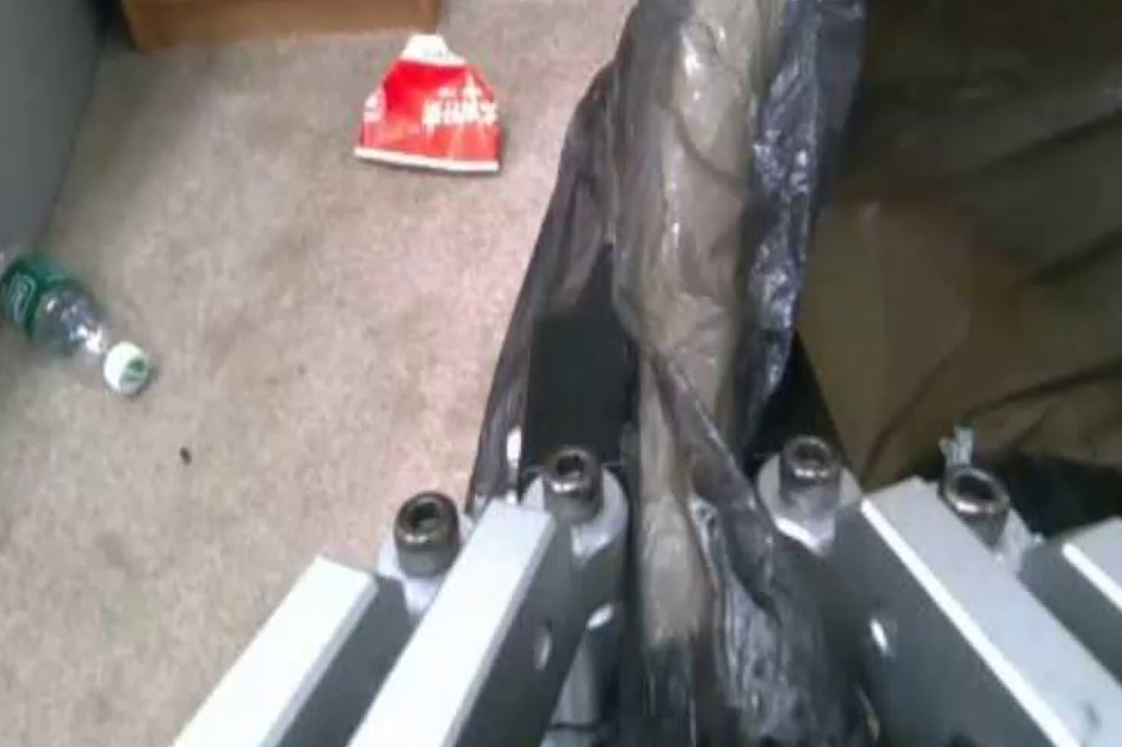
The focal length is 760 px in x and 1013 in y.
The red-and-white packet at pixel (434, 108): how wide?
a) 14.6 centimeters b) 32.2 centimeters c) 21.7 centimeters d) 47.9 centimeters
a)
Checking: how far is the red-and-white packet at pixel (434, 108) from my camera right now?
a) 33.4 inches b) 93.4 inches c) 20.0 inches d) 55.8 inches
a)
